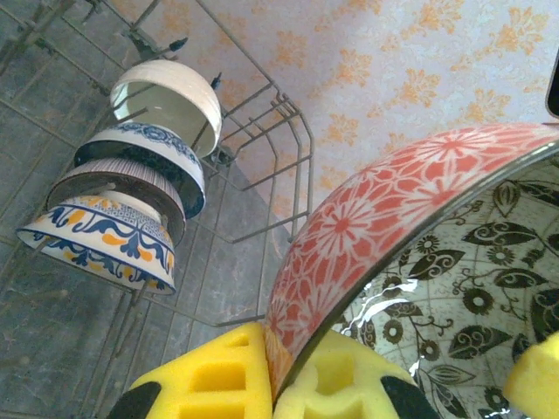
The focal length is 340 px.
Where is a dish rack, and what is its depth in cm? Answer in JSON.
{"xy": [71, 373], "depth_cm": 29.3}
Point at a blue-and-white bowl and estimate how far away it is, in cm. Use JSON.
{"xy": [98, 235], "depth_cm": 22.4}
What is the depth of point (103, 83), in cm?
42.2
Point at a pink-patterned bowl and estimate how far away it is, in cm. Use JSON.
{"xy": [362, 243], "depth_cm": 6.3}
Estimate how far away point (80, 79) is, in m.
0.40
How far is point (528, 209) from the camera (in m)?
0.11
